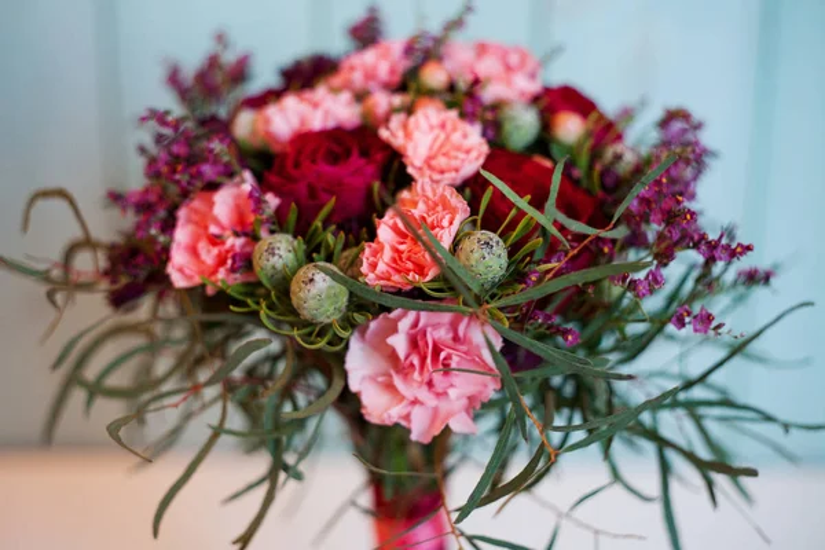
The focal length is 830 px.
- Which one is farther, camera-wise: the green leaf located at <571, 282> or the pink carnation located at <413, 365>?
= pink carnation
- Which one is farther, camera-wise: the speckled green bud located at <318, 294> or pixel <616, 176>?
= pixel <616, 176>
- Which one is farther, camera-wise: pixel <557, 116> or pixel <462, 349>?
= pixel <557, 116>
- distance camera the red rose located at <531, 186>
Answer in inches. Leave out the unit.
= 15.2
